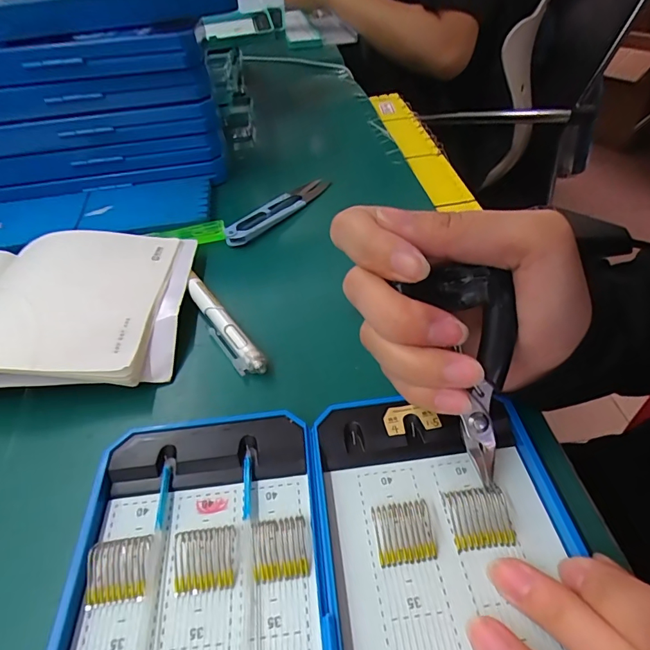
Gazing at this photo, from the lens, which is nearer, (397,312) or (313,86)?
(397,312)

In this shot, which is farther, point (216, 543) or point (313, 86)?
point (313, 86)

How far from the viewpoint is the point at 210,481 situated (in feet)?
0.592

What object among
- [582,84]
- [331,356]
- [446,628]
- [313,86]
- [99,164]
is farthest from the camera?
[582,84]

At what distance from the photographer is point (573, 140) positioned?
1091 millimetres

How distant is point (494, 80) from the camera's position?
0.792 metres

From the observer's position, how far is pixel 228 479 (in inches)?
7.11

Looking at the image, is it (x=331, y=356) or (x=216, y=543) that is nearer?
(x=216, y=543)

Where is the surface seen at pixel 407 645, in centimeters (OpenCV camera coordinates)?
(2.6, 10.1, 13.8)

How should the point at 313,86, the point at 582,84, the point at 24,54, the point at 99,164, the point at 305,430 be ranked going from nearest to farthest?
1. the point at 305,430
2. the point at 24,54
3. the point at 99,164
4. the point at 313,86
5. the point at 582,84

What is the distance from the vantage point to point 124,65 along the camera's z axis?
0.328 m

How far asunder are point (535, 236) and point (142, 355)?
0.625ft

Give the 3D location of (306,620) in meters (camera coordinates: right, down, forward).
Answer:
(-0.006, 0.098, 0.144)

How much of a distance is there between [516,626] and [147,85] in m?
0.405

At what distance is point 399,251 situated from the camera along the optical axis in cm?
15.4

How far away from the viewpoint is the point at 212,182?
0.392 meters

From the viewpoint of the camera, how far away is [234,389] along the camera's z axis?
9.01 inches

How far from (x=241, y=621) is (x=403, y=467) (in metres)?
0.080

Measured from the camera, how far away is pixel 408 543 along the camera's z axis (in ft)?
0.519

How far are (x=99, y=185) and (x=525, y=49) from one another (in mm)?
779

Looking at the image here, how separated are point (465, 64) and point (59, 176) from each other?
0.640 meters

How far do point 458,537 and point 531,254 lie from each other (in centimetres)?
10.4

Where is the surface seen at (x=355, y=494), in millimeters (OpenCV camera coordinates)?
(12, 68, 175)
